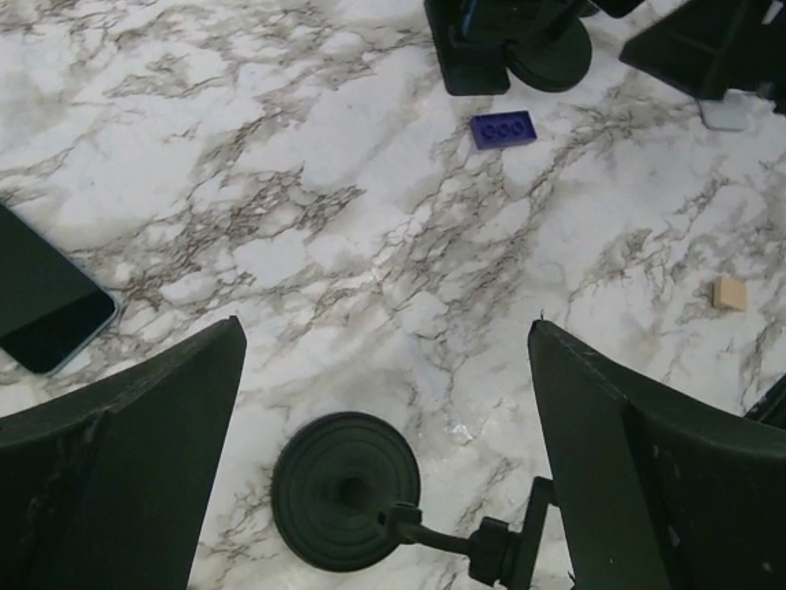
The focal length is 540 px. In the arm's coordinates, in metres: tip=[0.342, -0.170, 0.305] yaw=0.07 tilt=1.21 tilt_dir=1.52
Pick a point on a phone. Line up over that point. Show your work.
Phone: pixel (30, 301)
Going straight down, the gripper lands at: (287, 405)
Error right in the picture ≈ -0.181 m
Error up in the picture ≈ 0.065 m
Picture right, in the arm's axes = (cos(yaw), sin(yaw)) = (cos(0.07), sin(0.07)) = (0.998, 0.070)
Picture up, in the arm's axes = (-sin(yaw), cos(yaw)) = (-0.070, 0.998)
Move = error right × picture right + error up × picture up = -0.181 × (0.998, 0.070) + 0.065 × (-0.070, 0.998) = (-0.185, 0.052) m
New position = tip + move = (0.342, -0.170) + (-0.185, 0.052) = (0.157, -0.118) m
Distance to move = √((-0.185)² + 0.052²) = 0.192 m
Lined up before the move (within 0.02 m)? 0.192 ≥ 0.02, so no
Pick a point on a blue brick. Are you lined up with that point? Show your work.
Blue brick: pixel (506, 129)
Going straight down, the gripper lands at: (287, 405)
Error right in the picture ≈ 0.191 m
Error up in the picture ≈ 0.265 m
Picture right, in the arm's axes = (cos(yaw), sin(yaw)) = (cos(0.07), sin(0.07)) = (0.998, 0.070)
Picture up, in the arm's axes = (-sin(yaw), cos(yaw)) = (-0.070, 0.998)
Move = error right × picture right + error up × picture up = 0.191 × (0.998, 0.070) + 0.265 × (-0.070, 0.998) = (0.172, 0.278) m
New position = tip + move = (0.342, -0.170) + (0.172, 0.278) = (0.514, 0.108) m
Distance to move = √(0.172² + 0.278²) = 0.327 m
Lined up (within 0.02 m)? 0.327 ≥ 0.02, so no
